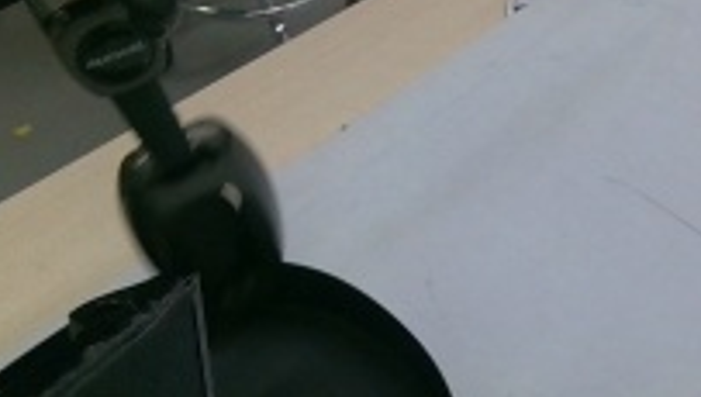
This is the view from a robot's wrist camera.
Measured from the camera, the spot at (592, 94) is 38.2 cm away.
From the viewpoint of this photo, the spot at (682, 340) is 29.0 cm away.
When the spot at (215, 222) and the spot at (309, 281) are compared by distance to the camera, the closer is the spot at (215, 222).
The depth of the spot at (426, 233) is 33.2 cm.
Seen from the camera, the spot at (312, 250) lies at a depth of 32.9 cm.
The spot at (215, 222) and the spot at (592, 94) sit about 24.1 cm from each other.
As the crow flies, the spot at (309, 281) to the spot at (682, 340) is 15.4 cm.
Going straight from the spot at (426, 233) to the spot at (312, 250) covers 5.0 cm.
